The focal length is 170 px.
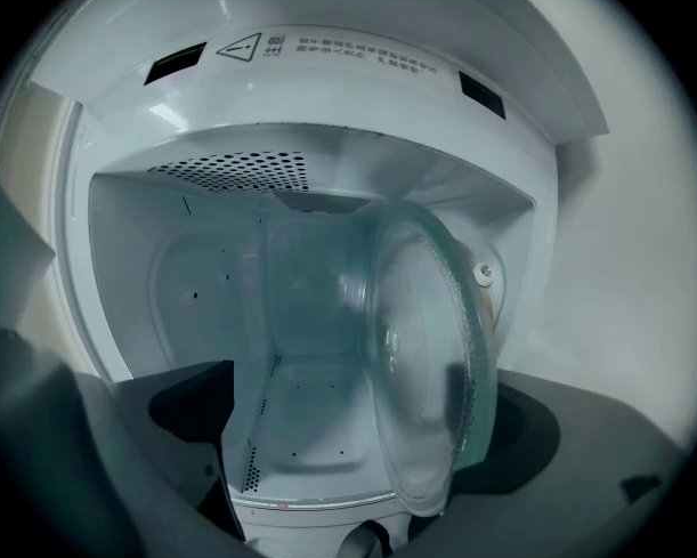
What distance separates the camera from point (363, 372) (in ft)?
1.002

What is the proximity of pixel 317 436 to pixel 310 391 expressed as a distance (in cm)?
8.3

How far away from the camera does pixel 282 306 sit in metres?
0.298

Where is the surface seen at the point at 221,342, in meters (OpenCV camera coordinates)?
(-0.111, 0.057, 0.126)

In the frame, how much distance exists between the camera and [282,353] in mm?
318

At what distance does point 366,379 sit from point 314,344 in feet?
0.397

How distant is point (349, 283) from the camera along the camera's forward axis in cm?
30.6

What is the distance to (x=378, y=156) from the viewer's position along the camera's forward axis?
0.043 metres

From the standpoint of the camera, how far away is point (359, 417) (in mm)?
227

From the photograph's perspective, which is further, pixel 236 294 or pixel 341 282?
pixel 341 282

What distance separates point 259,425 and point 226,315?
0.610ft

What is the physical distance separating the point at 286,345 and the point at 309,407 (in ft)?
0.417

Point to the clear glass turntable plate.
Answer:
[418, 365]

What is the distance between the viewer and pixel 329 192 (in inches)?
3.35

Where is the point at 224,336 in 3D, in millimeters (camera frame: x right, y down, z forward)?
(-110, 51, 129)

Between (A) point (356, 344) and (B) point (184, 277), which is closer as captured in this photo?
(B) point (184, 277)

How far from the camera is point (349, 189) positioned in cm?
7.8

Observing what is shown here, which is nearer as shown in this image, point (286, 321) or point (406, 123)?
point (406, 123)
